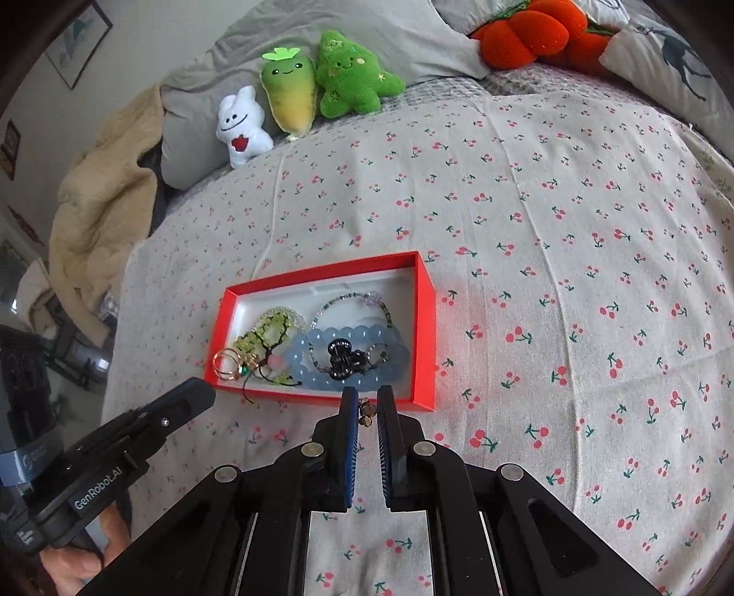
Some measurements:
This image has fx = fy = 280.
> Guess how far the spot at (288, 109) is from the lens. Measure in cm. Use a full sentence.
In this image, the depth of the spot at (288, 109) is roughly 41.2 cm.
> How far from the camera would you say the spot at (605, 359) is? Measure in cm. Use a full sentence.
The camera is separated from the spot at (605, 359) by 14.1 cm.
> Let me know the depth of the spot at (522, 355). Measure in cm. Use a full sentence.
The camera is separated from the spot at (522, 355) by 17.1 cm.
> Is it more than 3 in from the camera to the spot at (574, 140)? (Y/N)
Y.
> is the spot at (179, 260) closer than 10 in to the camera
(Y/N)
N.
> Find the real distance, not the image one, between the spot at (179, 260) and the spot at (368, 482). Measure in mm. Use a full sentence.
Taking depth into account, the spot at (179, 260) and the spot at (368, 482) are 475 mm apart.
